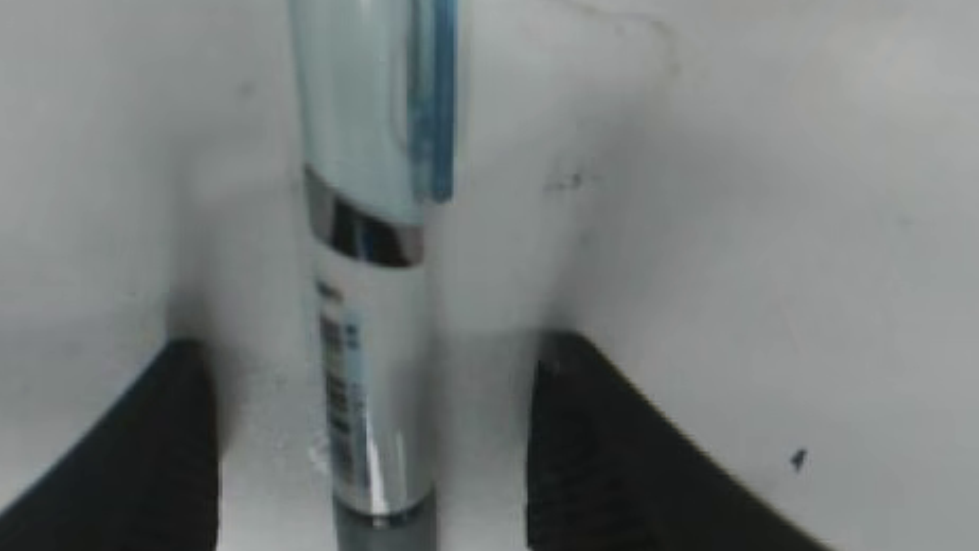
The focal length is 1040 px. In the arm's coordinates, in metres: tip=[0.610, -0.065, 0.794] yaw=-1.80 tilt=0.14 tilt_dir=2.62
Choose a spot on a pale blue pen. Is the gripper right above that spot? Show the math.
Pale blue pen: at (363, 193)
Where the gripper would land: (366, 367)
Gap right in the image ≈ 0.000 m
Gap up in the image ≈ 0.031 m
Image right, in the arm's axes = (cos(yaw), sin(yaw)) = (cos(-1.80), sin(-1.80)) = (-0.227, -0.974)
Image up, in the arm's axes = (-sin(yaw), cos(yaw)) = (0.974, -0.227)
Move = gap right × image right + gap up × image up = 0.000 × (-0.227, -0.974) + 0.031 × (0.974, -0.227) = (0.030, -0.007) m
New position = tip + move = (0.610, -0.065) + (0.030, -0.007) = (0.640, -0.072) m
Length of the move = √(0.030² + (-0.007)²) = 0.031 m
Lined up (within 0.02 m)? 0.031 ≥ 0.02, so no
